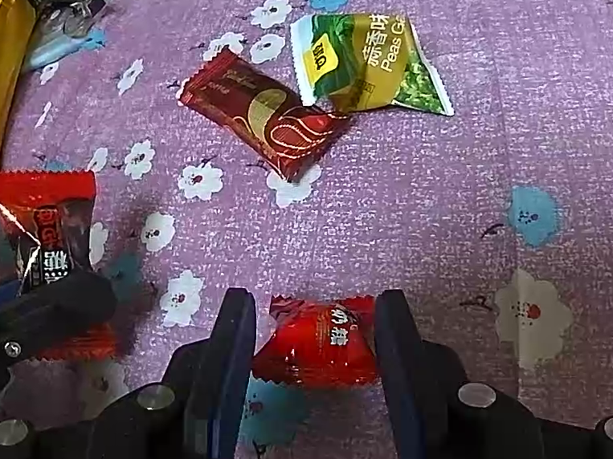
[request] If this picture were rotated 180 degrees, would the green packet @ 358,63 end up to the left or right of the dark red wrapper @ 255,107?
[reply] left
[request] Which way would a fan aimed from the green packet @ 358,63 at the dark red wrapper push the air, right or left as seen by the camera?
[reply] left
